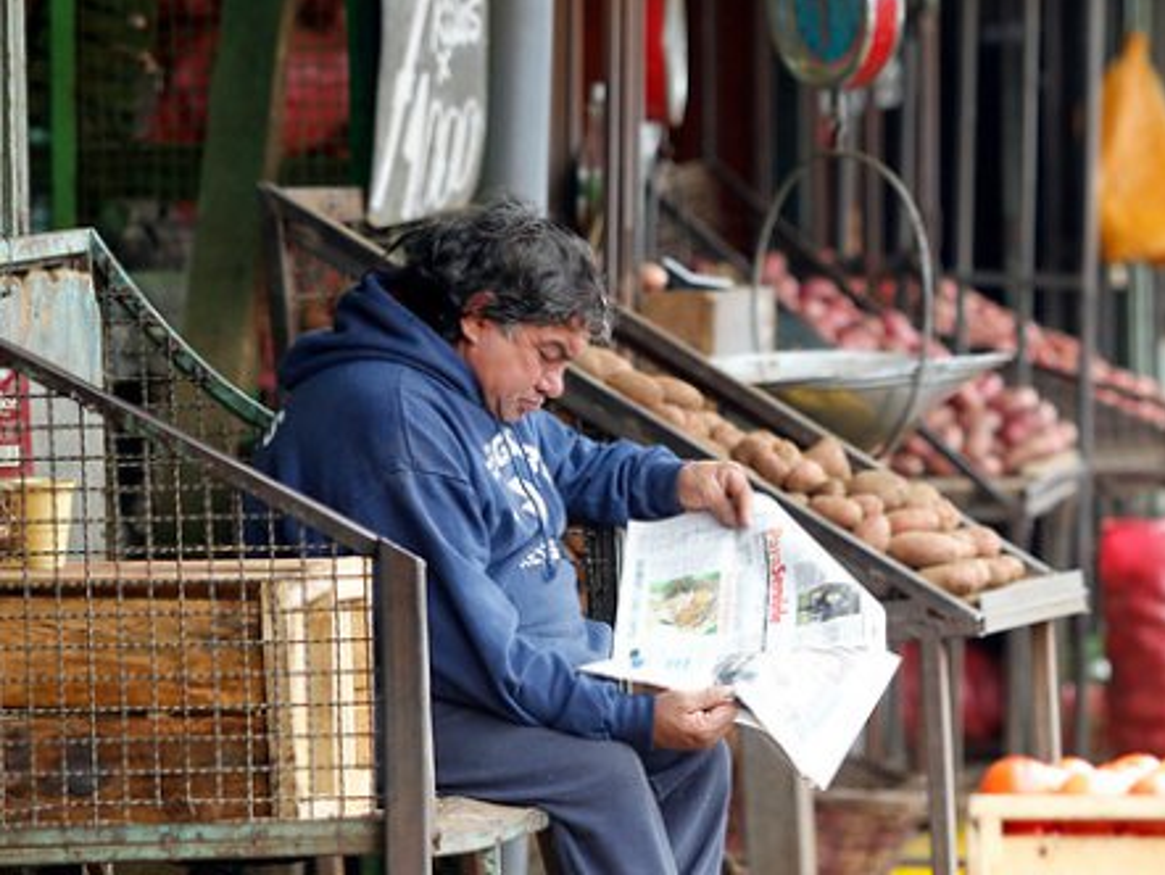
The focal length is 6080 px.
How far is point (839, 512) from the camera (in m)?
10.727
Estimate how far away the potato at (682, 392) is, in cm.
1157.8
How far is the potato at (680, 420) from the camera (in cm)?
1127.3
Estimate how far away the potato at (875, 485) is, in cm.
1114.1
